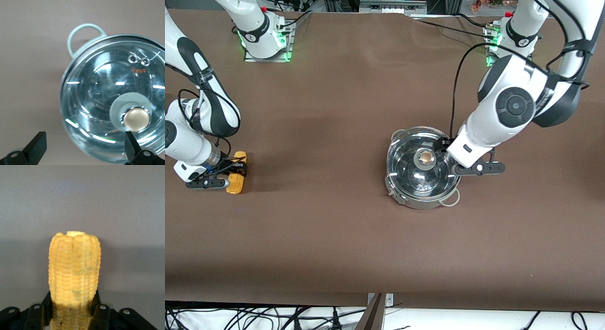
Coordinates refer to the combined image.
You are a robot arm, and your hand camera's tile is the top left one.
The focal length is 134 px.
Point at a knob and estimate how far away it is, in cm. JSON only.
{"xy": [137, 118], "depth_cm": 19.1}
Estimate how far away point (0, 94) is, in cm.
36.5
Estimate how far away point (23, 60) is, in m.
0.348
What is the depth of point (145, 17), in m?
0.344
